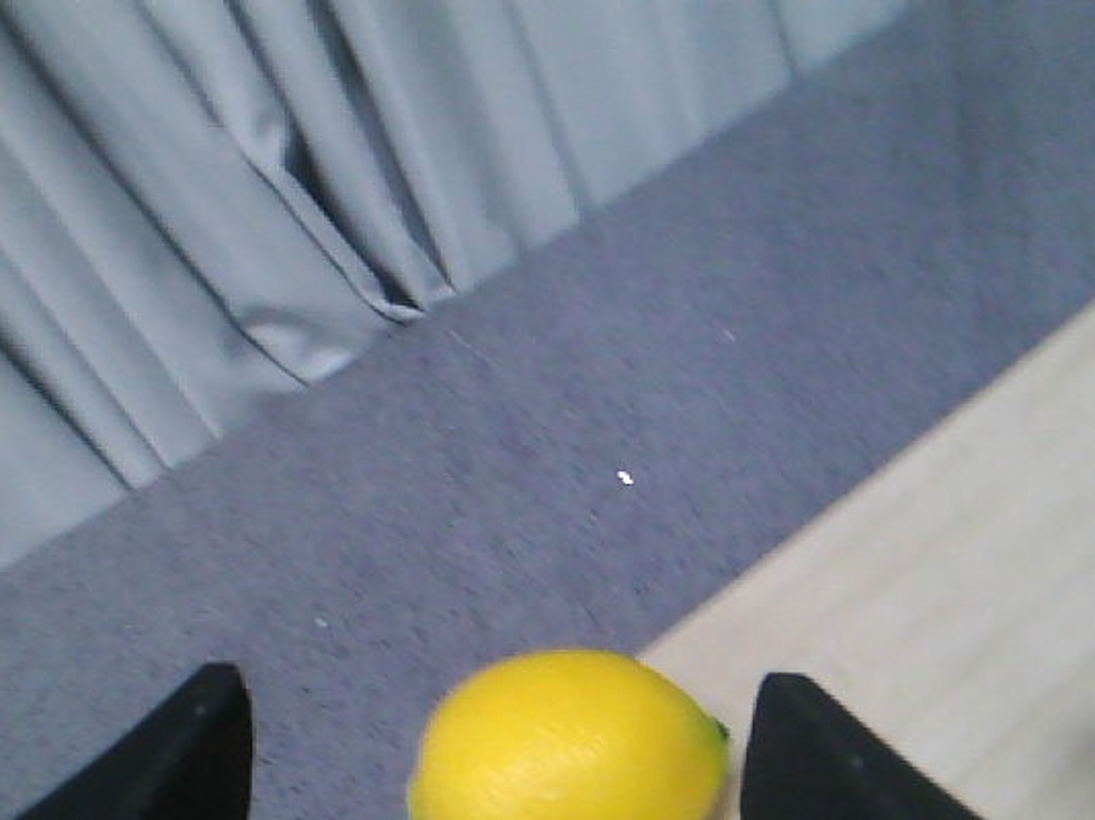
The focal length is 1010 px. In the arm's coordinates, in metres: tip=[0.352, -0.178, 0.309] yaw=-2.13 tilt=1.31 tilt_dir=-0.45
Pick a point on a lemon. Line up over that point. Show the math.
Lemon: at (569, 777)
Going straight down, the gripper lands: below the image
Offset right in the image ≈ -0.026 m
Offset up in the image ≈ 0.083 m
Image right, in the arm's axes = (cos(yaw), sin(yaw)) = (cos(-2.13), sin(-2.13)) = (-0.531, -0.848)
Image up, in the arm's axes = (-sin(yaw), cos(yaw)) = (0.848, -0.531)
Move = offset right × image right + offset up × image up = -0.026 × (-0.531, -0.848) + 0.083 × (0.848, -0.531) = (0.084, -0.022) m
Goal = tip + move = (0.352, -0.178) + (0.084, -0.022) = (0.436, -0.200) m
Distance to move = √(0.084² + (-0.022)²) = 0.087 m
Lined up before moving (within 0.02 m)? 0.087 ≥ 0.02, so no
